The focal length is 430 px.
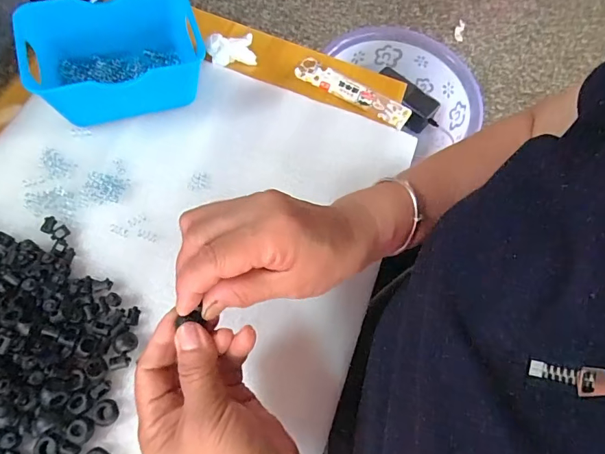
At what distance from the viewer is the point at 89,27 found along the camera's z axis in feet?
1.349

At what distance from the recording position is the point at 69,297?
337mm

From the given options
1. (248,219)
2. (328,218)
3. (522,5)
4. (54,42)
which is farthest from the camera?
(522,5)

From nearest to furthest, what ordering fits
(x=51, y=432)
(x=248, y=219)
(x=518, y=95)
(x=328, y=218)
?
(x=248, y=219) → (x=328, y=218) → (x=51, y=432) → (x=518, y=95)

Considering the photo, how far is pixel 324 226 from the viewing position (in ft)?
0.843

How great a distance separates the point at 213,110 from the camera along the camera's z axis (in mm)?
432

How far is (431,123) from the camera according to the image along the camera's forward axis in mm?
787

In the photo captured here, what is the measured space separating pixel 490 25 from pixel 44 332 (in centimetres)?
135.4

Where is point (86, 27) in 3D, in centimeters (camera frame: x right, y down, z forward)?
(-20.6, -19.0, 41.1)

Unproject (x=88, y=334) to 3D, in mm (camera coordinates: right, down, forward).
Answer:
(-163, 82, 329)

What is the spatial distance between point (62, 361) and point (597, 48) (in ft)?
5.007

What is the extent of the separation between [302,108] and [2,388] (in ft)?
1.142

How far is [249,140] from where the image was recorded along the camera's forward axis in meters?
0.423

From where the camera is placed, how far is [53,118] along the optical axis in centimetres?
40.8

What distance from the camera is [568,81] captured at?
1.184 m

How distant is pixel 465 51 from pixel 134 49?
1.011 m

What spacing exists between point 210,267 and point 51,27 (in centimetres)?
32.4

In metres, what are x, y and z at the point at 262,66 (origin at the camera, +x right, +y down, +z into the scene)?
(-0.045, -0.179, 0.478)

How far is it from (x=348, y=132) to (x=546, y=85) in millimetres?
990

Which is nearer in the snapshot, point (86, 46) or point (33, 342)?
point (33, 342)

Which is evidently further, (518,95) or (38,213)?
(518,95)

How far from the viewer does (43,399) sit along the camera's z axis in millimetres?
300

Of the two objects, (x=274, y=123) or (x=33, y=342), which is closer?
(x=33, y=342)
